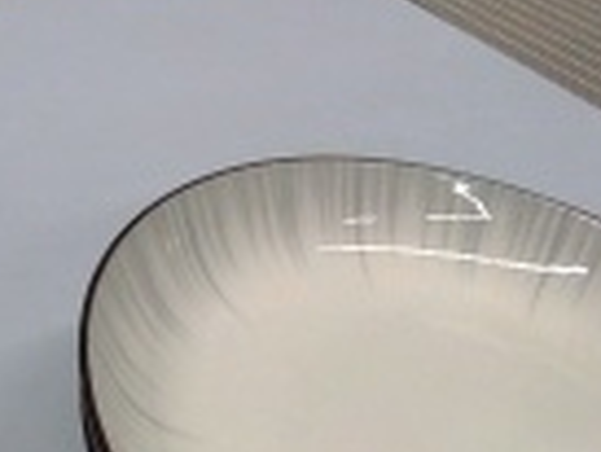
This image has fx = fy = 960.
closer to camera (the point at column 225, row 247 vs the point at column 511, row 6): the point at column 225, row 247
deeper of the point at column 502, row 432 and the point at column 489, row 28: the point at column 489, row 28
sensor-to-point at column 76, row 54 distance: 41.9 centimeters
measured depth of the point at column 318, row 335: 27.0 centimeters
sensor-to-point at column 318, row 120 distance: 39.5 centimeters
